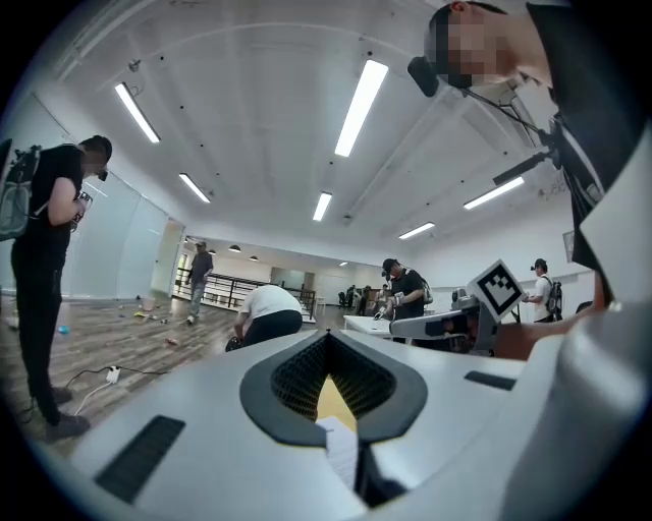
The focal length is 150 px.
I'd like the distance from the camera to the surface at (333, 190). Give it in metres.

Roughly 3.93 m.

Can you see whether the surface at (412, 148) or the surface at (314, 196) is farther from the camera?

The surface at (314, 196) is the farther one.

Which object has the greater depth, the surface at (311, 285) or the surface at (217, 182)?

The surface at (311, 285), I'd say.

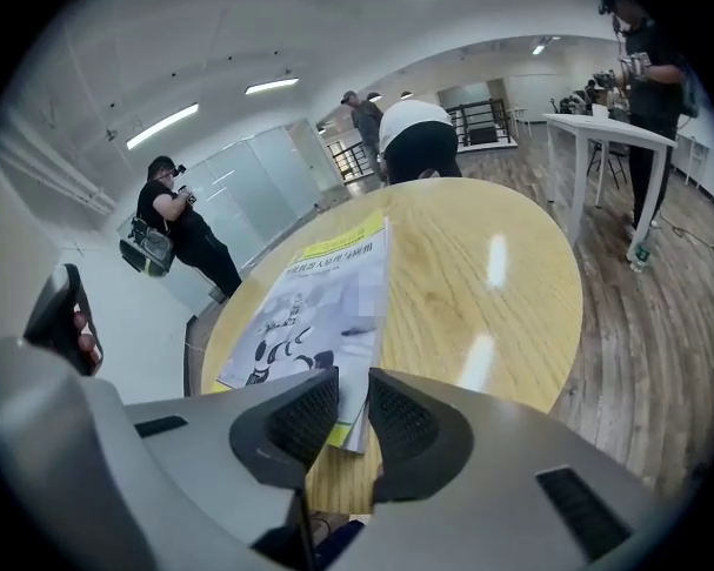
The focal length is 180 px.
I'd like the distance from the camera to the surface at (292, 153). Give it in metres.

Roughly 3.84 m.

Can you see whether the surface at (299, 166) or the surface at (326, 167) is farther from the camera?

The surface at (326, 167) is the farther one.

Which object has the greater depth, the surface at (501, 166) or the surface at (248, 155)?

The surface at (248, 155), I'd say.

